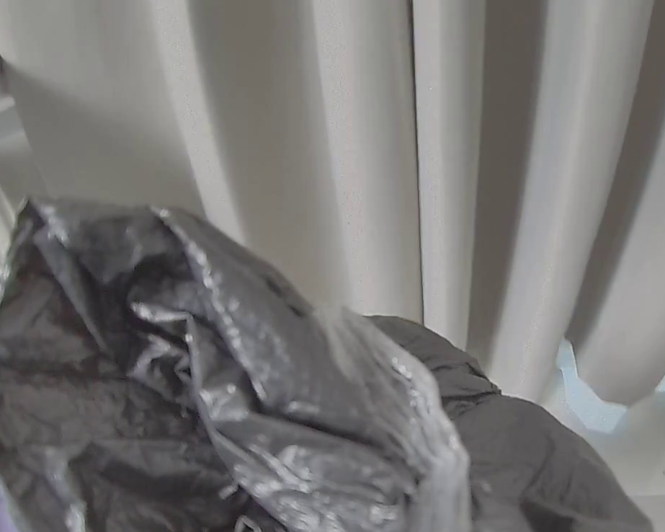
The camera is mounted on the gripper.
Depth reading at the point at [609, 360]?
about 30.3 cm

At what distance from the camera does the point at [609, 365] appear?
about 30.4 cm

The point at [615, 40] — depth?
about 13.7 cm

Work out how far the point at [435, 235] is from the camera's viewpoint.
about 22.5 cm

